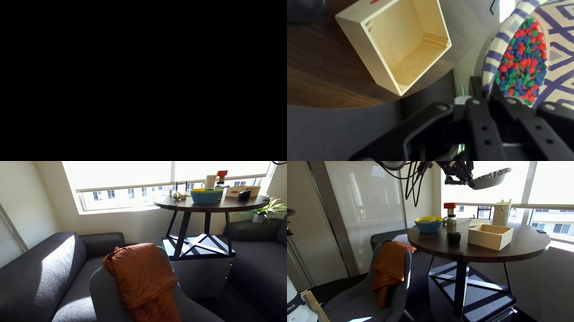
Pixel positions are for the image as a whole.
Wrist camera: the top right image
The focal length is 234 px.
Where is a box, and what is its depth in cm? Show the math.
Pixel: (357, 46)
Opposite edges: (361, 60), (441, 9)
Span in the image = sqrt((441 - 361)**2 + (60 - 9)**2) = 95 px
True span ~ 14.2 cm
Depth = focal length * true span / span in the image = 234 * 14.2 / 95 = 35.0 cm
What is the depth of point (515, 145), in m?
0.096
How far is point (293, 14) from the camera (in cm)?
22.4
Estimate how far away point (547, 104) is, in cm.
12.1
